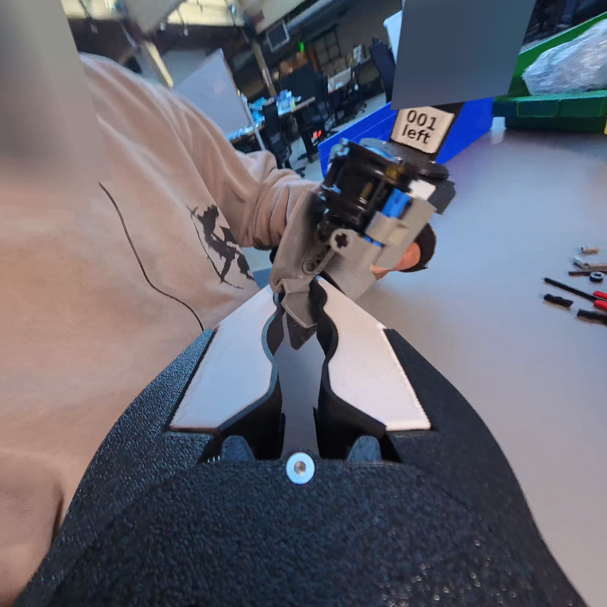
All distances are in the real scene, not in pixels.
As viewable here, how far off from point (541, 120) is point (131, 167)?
58.2 centimetres

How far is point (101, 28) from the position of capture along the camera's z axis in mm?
3767

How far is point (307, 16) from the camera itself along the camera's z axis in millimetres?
4881

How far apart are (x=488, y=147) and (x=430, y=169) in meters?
0.39

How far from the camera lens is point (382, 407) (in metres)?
0.07

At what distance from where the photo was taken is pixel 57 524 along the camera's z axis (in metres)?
0.16

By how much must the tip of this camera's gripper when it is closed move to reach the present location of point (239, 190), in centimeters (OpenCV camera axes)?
(-8.9, -14.2, 20.0)

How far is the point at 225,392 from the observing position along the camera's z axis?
2.81 inches

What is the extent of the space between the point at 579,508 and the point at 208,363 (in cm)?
17.6

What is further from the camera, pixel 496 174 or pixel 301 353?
pixel 496 174

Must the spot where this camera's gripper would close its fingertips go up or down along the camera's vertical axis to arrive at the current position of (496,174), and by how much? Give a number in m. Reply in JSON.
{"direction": "up", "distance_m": 0.172}

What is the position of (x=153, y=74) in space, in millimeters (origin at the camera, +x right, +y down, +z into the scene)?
(-2585, -3933, 4379)

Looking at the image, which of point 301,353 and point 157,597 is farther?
point 301,353

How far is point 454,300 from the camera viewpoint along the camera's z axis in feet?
0.76

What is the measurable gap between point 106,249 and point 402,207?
0.21 metres

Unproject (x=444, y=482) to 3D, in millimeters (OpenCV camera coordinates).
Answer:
(29, 37, 53)

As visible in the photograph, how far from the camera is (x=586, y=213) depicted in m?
0.25

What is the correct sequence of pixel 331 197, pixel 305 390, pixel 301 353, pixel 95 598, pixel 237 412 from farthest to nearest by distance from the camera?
pixel 301 353 → pixel 305 390 → pixel 331 197 → pixel 237 412 → pixel 95 598

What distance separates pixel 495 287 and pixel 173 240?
29.8cm

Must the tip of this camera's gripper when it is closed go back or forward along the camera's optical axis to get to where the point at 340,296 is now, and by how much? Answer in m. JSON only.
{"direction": "back", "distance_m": 0.039}

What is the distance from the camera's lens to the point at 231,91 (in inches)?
100.92

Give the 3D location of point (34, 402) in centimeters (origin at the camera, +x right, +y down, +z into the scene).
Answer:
(-15.6, 5.7, 14.8)

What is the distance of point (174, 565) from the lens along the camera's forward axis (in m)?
0.04

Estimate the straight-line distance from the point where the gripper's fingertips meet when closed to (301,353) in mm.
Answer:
122

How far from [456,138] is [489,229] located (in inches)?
11.07

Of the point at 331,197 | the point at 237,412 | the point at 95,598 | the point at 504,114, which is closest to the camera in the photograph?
the point at 95,598

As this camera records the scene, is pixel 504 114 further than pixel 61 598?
Yes
